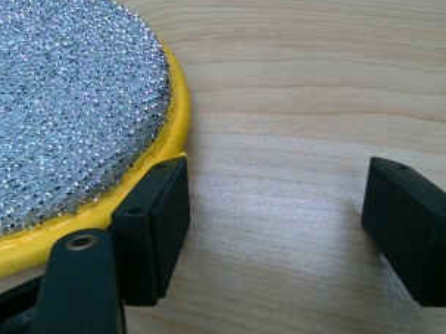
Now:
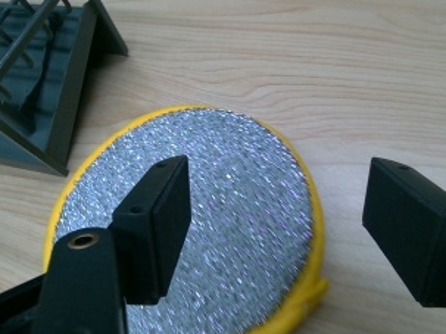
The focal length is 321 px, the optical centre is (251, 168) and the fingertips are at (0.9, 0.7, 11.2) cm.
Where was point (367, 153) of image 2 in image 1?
[246, 50]
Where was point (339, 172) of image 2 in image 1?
[214, 69]
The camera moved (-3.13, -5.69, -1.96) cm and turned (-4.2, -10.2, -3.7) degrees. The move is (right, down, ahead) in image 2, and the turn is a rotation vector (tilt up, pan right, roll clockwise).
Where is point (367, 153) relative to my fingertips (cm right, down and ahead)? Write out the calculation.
In image 1: (246, 50)
Lens distortion: small
Without the rotation = (246, 50) rotated by (4.2, 10.2, 3.7) degrees = (313, 22)
Disparity in y = 22 - 153 = -131 px
Pixels from centre = 22 - 168 = -146 px
Depth = (focal length * move down - pixels from centre * move ahead) / disparity = (321 * (-5.69) - (-146) * (-1.96)) / (-131) = (-1826.49 - 286.16) / (-131) = -2112.65 / (-131) = 16.1 cm
Right of the camera = (x - centre x) * depth / focal length = (367 - 251) * 16.1 / 321 = 5.8 cm
Down from the camera = (y - centre y) * depth / focal length = (153 - 168) * 16.1 / 321 = -0.8 cm
From the fingertips = (right, down, depth) - fingertips = (5.8, -0.8, 16.1) - (0.9, 0.7, 11.2) = (4.9, -1.5, 4.9) cm
Between the fingers? no
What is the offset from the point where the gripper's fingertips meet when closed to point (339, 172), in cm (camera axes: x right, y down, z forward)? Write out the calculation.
In image 1: (214, 69)
Lens distortion: small
Without the rotation = (214, 69) rotated by (4.2, 10.2, 3.7) degrees = (278, 42)
Disparity in y = 42 - 172 = -130 px
Pixels from centre = 42 - 168 = -126 px
Depth = (focal length * move down - pixels from centre * move ahead) / disparity = (321 * (-5.69) - (-126) * (-1.96)) / (-130) = (-1826.49 - 246.96) / (-130) = -2073.45 / (-130) = 15.9 cm
Right of the camera = (x - centre x) * depth / focal length = (339 - 251) * 15.9 / 321 = 4.4 cm
Down from the camera = (y - centre y) * depth / focal length = (172 - 168) * 15.9 / 321 = 0.2 cm
From the fingertips = (right, down, depth) - fingertips = (4.4, 0.2, 15.9) - (0.9, 0.7, 11.2) = (3.5, -0.5, 4.7) cm
Between the fingers? no
